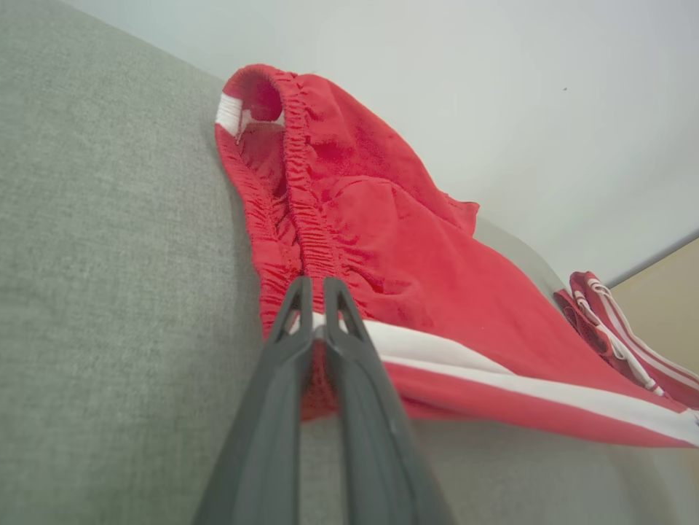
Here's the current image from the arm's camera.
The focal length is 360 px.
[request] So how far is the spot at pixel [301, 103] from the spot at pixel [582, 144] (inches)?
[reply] 28.5 inches
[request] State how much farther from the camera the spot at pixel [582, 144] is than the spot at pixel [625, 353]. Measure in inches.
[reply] 13.1 inches
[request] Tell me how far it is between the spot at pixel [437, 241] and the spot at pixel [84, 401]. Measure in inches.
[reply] 8.3 inches
